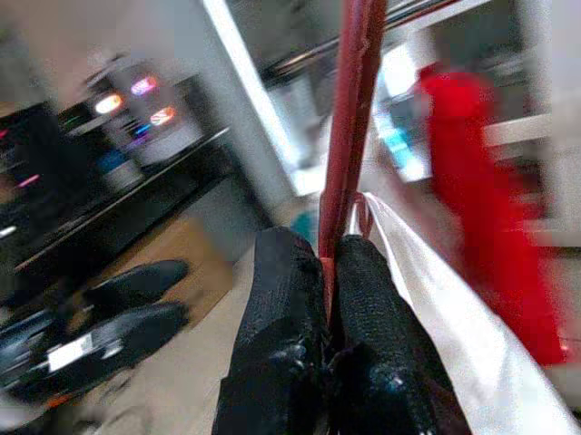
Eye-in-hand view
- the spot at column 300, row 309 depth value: 2.5 in
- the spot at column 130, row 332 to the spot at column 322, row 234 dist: 6.8 in
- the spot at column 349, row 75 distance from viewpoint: 2.6 in
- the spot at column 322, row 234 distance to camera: 3.3 in
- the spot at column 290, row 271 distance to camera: 2.8 in
